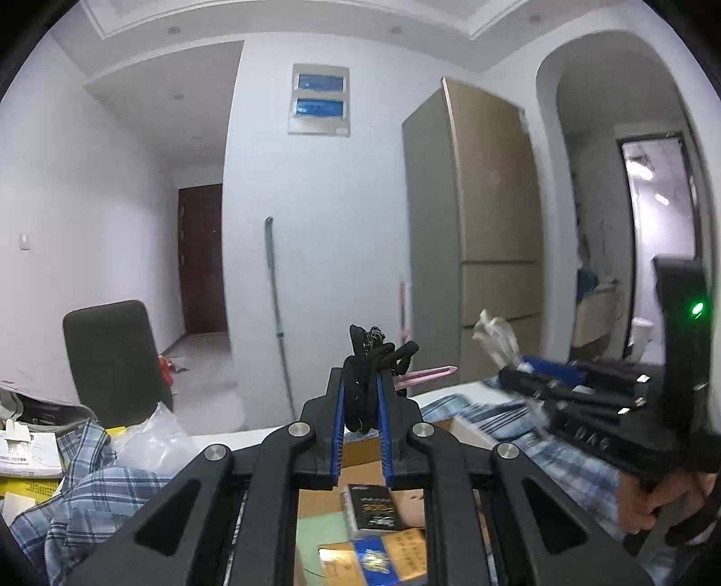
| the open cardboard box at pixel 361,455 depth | 11.5 in |
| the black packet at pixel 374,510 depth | 7.8 in |
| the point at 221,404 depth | 70.4 in |
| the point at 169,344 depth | 112.0 in |
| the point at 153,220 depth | 96.8 in |
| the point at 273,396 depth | 52.5 in |
